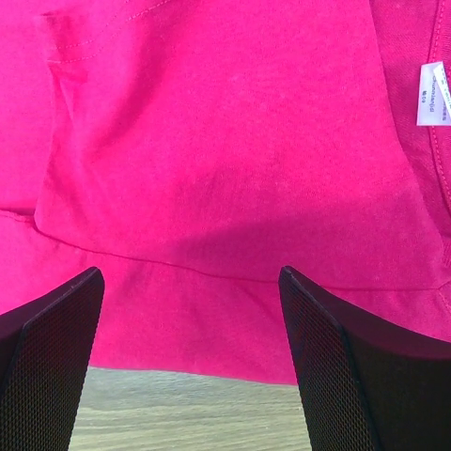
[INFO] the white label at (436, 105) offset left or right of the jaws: 103 mm right
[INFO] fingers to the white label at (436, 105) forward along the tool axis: 54 mm
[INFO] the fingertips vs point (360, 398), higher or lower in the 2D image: higher
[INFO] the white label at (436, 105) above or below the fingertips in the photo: above
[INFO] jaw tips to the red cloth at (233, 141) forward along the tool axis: 71 mm
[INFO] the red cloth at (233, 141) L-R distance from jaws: 22 mm right
